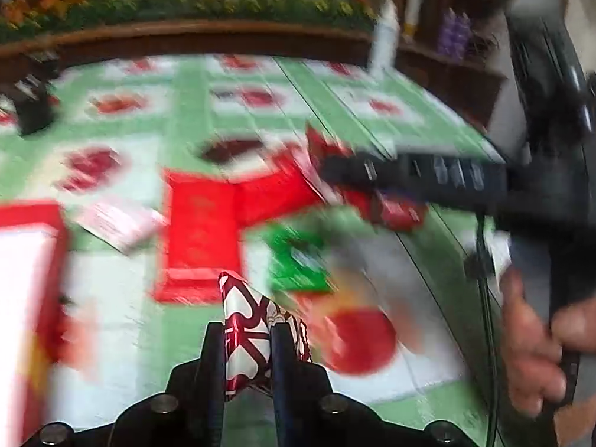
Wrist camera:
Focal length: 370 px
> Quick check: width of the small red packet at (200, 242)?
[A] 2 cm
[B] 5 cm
[B]
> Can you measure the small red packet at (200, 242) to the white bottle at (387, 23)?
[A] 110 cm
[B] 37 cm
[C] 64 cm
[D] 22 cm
[C]
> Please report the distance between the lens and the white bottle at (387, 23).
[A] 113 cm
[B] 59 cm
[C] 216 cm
[B]
